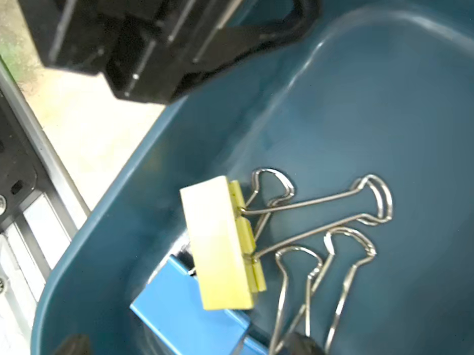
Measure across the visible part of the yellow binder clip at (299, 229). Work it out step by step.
Real size ≈ 9.6 cm
Endpoints: (191, 250), (391, 212)
Size in the image = sqrt((391 - 191)^2 + (250 - 212)^2) = 204 px
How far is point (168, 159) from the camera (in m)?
0.150
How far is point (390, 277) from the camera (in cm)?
15.6
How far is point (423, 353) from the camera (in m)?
0.148
